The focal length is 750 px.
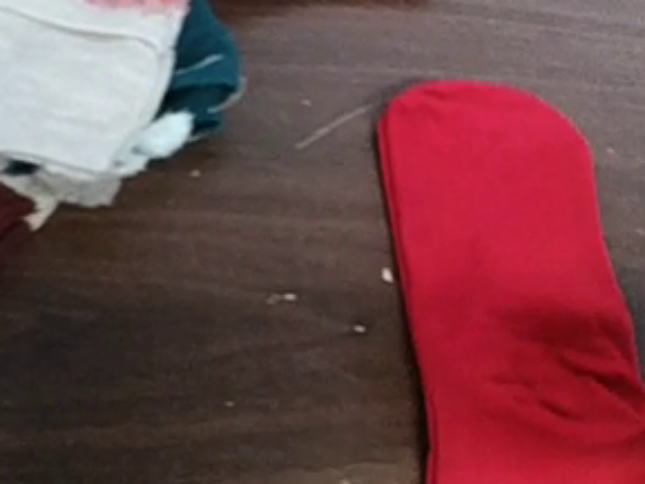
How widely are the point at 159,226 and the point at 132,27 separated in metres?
0.06

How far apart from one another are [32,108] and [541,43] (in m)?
0.22

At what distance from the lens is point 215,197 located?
0.799 feet

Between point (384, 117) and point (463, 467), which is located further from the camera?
point (384, 117)

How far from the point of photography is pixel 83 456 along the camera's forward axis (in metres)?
0.20

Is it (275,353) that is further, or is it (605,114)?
(605,114)

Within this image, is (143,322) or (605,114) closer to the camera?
(143,322)

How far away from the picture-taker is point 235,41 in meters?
0.27

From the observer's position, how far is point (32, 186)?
0.711 ft

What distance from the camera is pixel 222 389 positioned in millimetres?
217

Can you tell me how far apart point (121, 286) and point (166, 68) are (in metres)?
0.07

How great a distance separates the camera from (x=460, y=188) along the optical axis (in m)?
0.26

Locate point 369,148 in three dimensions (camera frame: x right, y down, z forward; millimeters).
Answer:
(17, -33, 267)

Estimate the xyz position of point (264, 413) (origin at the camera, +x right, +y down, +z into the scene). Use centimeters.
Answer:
(-1.7, 5.1, 21.8)

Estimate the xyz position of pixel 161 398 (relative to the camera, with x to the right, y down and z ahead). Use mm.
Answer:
(-46, 46, 212)

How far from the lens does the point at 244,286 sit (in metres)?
0.23

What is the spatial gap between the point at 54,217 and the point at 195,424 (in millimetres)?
79

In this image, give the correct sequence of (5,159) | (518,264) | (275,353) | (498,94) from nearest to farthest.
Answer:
1. (5,159)
2. (275,353)
3. (518,264)
4. (498,94)

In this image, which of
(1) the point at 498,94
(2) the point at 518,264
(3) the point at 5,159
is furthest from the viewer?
(1) the point at 498,94

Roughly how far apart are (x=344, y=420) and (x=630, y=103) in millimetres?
194

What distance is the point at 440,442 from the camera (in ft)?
0.72

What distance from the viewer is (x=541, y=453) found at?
0.733 feet

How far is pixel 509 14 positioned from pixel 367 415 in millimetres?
191
